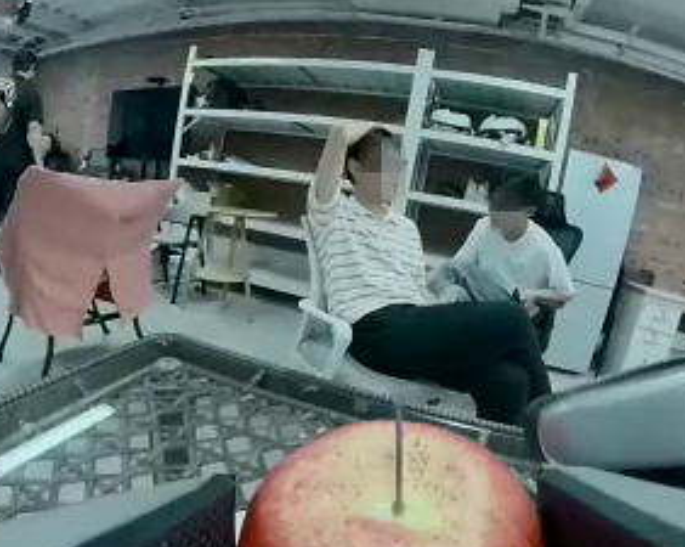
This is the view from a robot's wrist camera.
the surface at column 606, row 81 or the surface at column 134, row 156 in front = surface at column 606, row 81
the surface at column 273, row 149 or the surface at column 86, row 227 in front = surface at column 86, row 227
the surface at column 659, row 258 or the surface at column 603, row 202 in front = surface at column 603, row 202
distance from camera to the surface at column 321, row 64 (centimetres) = 262
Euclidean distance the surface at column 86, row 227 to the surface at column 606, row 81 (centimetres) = 372
